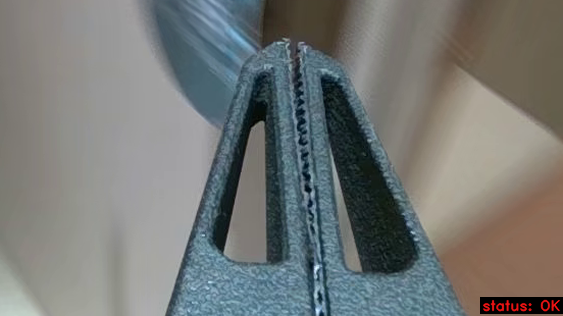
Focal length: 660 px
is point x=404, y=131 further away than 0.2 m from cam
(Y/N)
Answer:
Y
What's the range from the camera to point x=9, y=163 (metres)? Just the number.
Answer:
0.832
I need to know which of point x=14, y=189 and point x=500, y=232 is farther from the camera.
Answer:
point x=14, y=189
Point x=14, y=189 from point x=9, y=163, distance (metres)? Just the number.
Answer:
0.058
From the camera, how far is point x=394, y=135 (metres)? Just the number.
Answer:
0.300
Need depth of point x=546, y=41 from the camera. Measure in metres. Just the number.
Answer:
0.894
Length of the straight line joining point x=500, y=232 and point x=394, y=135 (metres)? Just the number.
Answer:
0.416
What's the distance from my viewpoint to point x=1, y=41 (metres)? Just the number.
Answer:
0.633
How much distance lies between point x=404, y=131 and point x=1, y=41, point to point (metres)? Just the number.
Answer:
0.483
